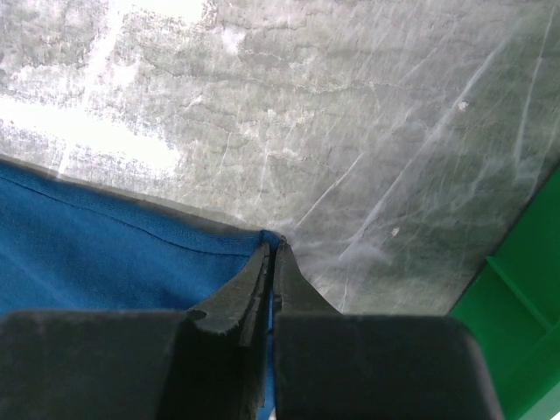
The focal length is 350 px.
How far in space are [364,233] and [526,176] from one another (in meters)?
0.066

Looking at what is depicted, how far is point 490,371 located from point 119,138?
16.2cm

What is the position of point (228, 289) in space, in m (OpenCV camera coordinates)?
(-0.016, 0.022, 0.093)

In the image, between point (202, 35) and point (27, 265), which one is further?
point (27, 265)

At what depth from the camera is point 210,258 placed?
15.3 cm

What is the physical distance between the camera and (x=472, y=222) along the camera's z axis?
143 millimetres

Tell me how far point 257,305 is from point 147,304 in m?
0.106

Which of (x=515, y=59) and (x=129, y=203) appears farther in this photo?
(x=129, y=203)

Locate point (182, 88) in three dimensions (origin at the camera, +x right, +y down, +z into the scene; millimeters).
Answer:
(-37, -42, 120)

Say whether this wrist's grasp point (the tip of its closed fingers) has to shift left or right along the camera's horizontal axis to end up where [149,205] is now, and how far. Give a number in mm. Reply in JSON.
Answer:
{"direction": "left", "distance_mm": 52}

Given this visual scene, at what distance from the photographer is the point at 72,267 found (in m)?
0.155

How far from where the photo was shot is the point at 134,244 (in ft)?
0.493

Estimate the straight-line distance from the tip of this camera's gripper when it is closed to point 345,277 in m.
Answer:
0.036

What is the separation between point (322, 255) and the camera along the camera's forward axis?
15.2 cm

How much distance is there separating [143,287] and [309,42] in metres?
0.128

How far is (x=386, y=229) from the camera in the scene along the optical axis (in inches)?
5.72

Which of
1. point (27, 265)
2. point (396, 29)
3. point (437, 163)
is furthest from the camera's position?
point (27, 265)

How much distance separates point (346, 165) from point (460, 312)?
89mm

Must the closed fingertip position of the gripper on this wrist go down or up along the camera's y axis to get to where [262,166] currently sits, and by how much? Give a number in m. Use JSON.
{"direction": "up", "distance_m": 0.035}

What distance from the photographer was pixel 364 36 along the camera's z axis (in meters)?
0.111

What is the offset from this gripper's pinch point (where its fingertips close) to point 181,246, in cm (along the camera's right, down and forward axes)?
(-4.1, -0.2, 0.1)

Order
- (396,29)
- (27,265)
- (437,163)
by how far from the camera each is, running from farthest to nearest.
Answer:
1. (27,265)
2. (437,163)
3. (396,29)

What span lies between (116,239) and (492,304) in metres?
0.158

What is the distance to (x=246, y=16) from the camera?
0.359ft

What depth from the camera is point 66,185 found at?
0.454ft

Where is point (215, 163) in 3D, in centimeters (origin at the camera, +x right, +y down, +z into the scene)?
(-2.8, -1.7, 13.3)

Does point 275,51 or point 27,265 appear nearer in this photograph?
point 275,51
